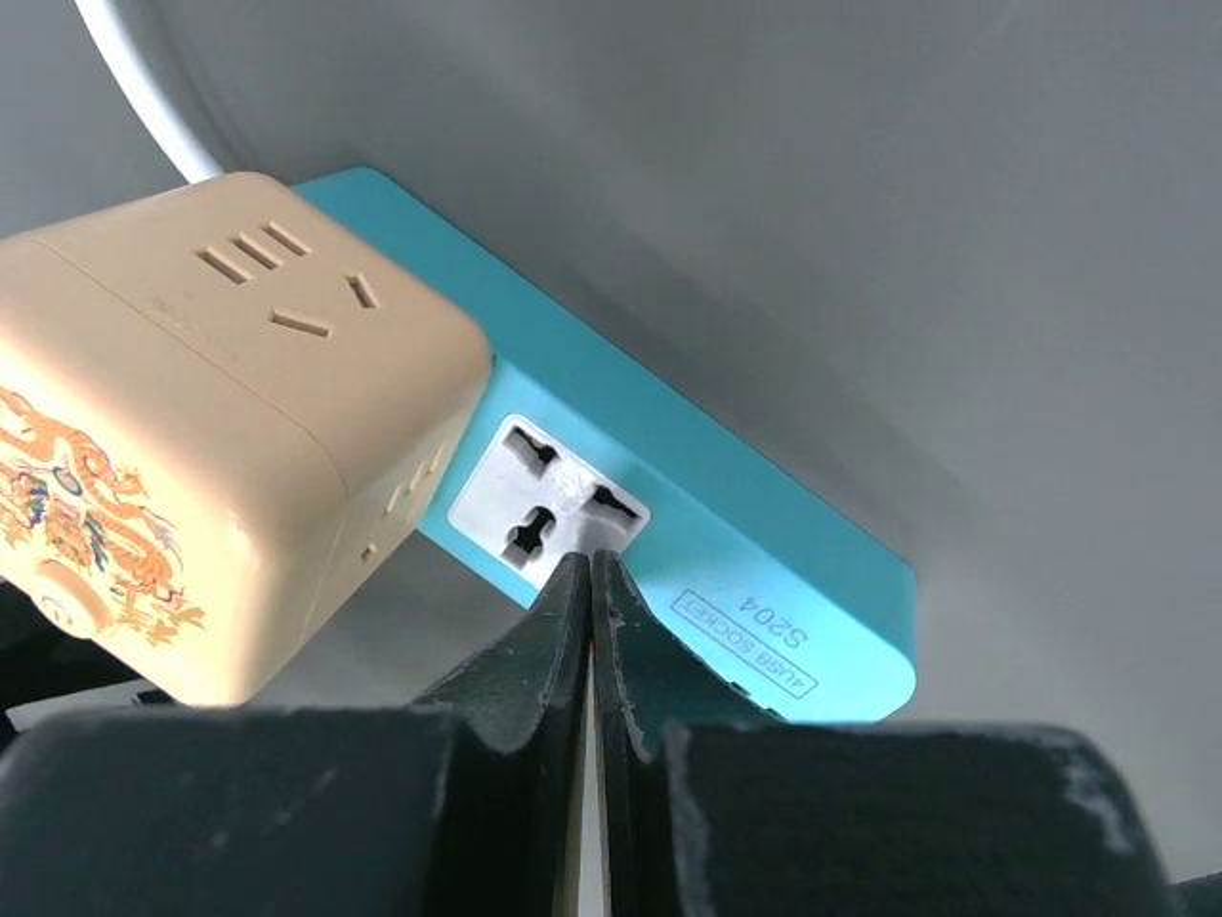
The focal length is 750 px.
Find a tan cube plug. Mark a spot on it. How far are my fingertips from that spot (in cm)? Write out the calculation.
Where the fingertips would meet: at (592, 566), depth ~ 14.9 cm
Tan cube plug: at (239, 396), depth ~ 9.5 cm
Forward = object depth - fingertip depth = 9.5 - 14.9 = -5.4 cm
Right of the fingertips ~ -4.4 cm
Down from the fingertips ~ -2.9 cm
Distance = sqrt(forward**2 + right**2 + down**2) = sqrt((-5.4)**2 + (-4.4)**2 + (-2.9)**2) = 7.5 cm
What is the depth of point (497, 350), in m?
0.14
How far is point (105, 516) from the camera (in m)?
0.10
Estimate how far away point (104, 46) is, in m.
0.15
